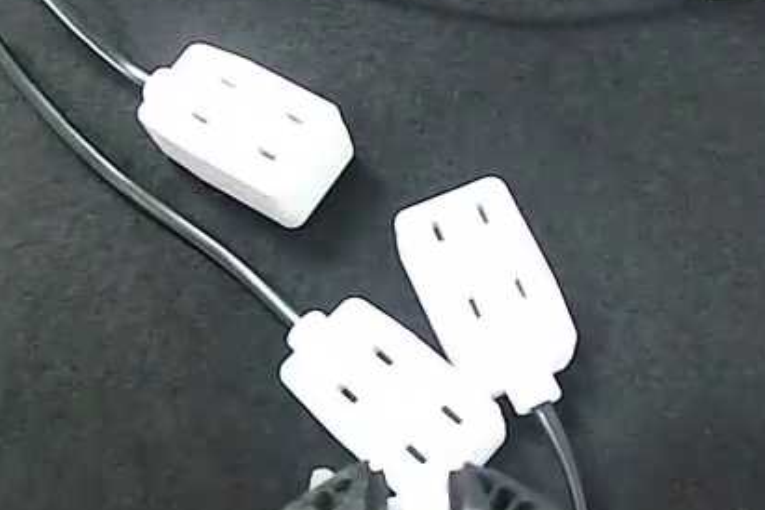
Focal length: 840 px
Quick check: width of the white outlet block @ <246, 133>? No need to be exact.

~3cm.

What's the overall length of the white outlet block @ <246, 133>? No need to be exact.

~6cm.

Give me the range from the camera to the white outlet block @ <246, 133>. No need to be exact.

~21cm.

